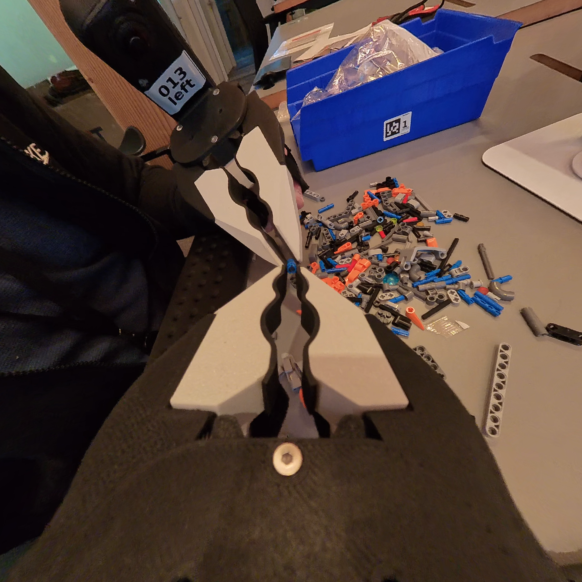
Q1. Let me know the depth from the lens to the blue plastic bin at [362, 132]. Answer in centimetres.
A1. 37.5 centimetres

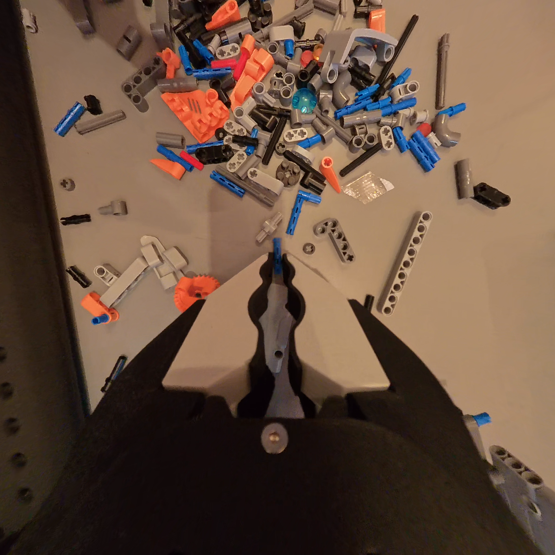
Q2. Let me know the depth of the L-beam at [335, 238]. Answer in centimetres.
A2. 14.8 centimetres

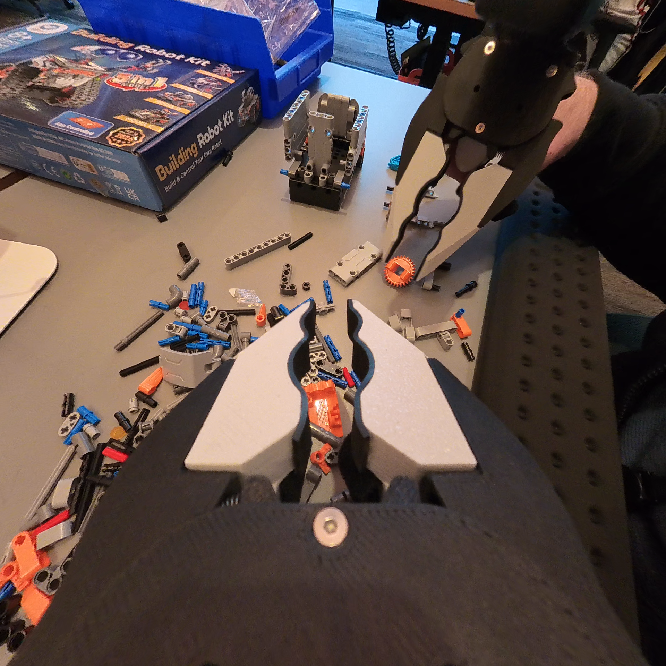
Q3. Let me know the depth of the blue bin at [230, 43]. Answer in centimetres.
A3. 34.2 centimetres

